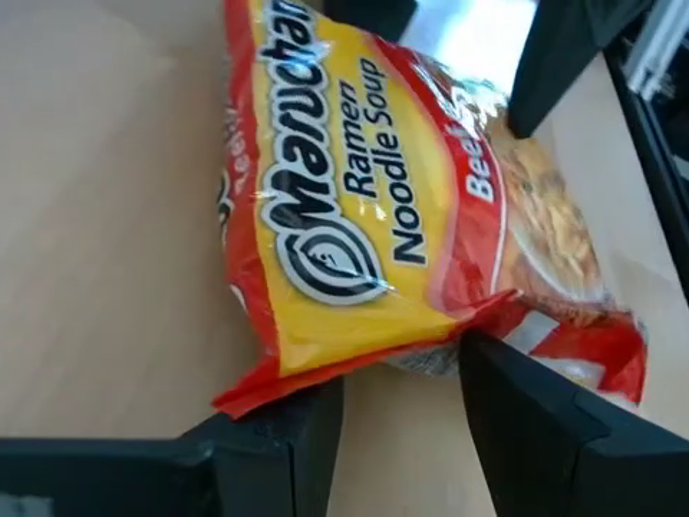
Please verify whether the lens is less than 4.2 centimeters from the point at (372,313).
no
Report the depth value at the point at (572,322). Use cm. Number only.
10.9
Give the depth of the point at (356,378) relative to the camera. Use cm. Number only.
11.6
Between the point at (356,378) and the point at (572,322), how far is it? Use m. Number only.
0.054
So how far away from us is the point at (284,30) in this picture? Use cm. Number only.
13.1
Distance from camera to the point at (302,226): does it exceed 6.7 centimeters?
yes
